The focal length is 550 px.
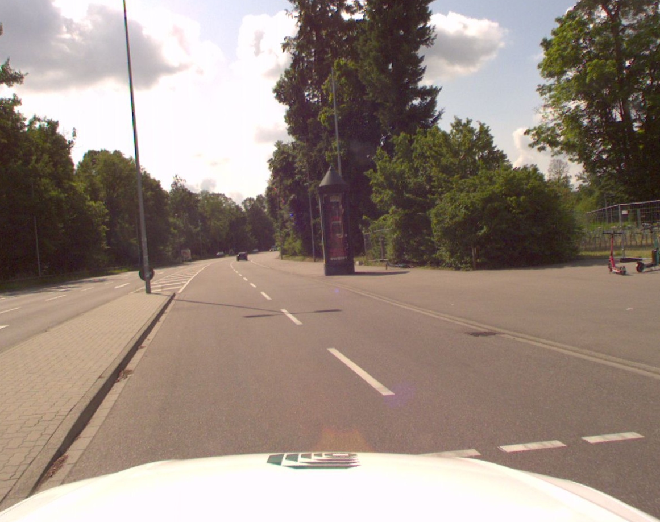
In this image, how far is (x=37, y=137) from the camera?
47.9m

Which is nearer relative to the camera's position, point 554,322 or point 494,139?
point 554,322

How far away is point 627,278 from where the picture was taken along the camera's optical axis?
14.9 meters

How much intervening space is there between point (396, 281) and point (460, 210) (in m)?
4.84

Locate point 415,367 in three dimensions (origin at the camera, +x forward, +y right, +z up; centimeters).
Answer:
(721, 109, -135)

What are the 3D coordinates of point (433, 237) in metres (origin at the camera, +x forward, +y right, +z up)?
(26.89, 4.95, 1.12)

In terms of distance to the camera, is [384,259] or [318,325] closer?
[318,325]

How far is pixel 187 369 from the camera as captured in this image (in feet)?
24.3

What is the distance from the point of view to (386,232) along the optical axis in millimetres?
30072

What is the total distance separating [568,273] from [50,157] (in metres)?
44.7

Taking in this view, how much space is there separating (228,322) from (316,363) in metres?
5.17

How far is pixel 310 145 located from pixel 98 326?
39929mm

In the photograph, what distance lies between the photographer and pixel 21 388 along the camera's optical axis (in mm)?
6134

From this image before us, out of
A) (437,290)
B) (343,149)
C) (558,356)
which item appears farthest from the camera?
(343,149)

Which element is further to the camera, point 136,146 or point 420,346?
point 136,146

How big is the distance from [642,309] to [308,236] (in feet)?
176

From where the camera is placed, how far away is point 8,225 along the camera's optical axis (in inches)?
2012

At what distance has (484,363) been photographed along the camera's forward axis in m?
7.20

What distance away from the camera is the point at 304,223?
6326cm

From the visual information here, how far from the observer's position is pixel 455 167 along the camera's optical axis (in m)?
27.4

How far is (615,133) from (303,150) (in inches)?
1094

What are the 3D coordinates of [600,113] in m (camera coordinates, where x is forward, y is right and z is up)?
(43.72, 21.01, 11.38)

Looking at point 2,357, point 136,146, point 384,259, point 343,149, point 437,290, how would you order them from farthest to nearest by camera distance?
point 343,149 → point 384,259 → point 136,146 → point 437,290 → point 2,357
